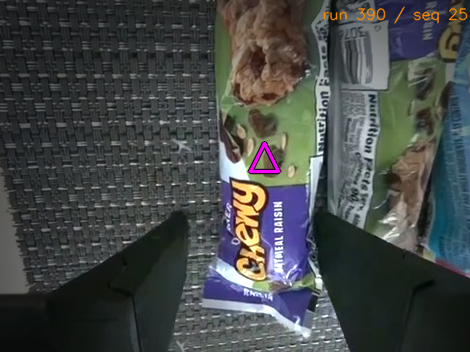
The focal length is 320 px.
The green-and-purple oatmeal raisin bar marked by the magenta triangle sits 86 millimetres from the camera.
